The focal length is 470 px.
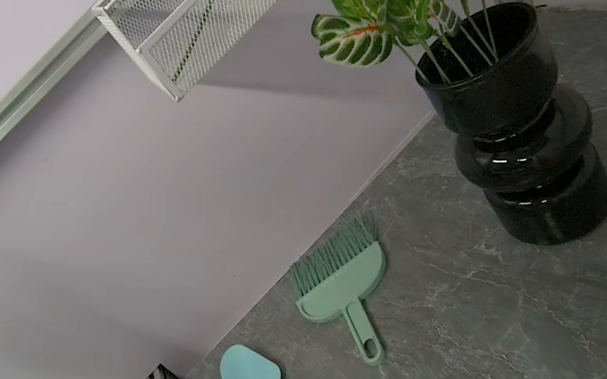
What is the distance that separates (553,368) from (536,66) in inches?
8.18

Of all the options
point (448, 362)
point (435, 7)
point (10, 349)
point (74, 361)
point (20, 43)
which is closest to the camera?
point (435, 7)

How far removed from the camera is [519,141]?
0.401 meters

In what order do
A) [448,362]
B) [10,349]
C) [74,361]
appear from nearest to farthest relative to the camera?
[448,362], [10,349], [74,361]

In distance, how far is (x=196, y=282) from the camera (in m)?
0.644

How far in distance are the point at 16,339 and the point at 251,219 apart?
0.342 m

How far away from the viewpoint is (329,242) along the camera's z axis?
621mm

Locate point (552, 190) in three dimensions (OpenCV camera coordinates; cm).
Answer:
(19.8, 0.2, 42.6)

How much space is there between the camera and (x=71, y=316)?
582 millimetres

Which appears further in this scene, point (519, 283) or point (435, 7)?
point (519, 283)

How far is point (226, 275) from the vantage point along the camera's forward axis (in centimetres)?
66.0

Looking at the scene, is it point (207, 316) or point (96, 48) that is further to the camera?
point (207, 316)

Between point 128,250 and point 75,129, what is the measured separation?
161 millimetres

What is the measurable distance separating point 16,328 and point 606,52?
754 millimetres

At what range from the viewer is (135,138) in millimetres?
559

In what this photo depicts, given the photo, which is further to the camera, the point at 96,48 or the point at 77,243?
the point at 77,243

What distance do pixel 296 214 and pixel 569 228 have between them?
33.5 centimetres

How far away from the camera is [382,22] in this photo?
355 mm

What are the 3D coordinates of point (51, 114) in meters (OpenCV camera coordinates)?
(-0.294, -0.081, 0.510)

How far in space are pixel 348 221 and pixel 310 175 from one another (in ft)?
0.281

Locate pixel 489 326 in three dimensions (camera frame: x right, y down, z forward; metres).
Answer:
(0.154, 0.110, 0.433)

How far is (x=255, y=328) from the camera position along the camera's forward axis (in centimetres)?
60.3

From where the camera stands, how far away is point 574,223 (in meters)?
0.437
